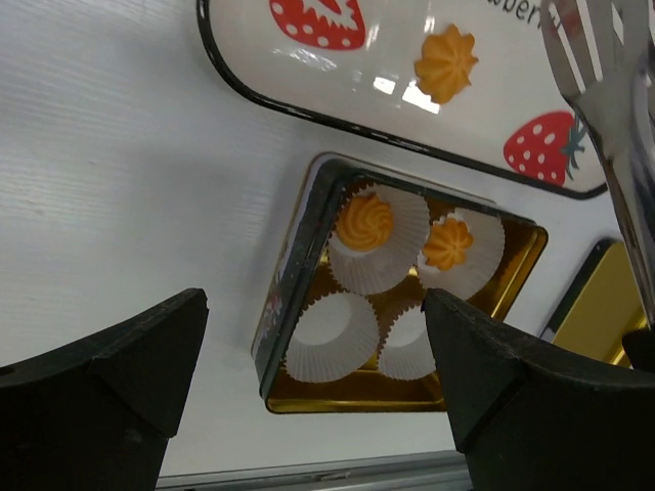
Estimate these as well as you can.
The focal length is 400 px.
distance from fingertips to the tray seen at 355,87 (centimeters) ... 14.9
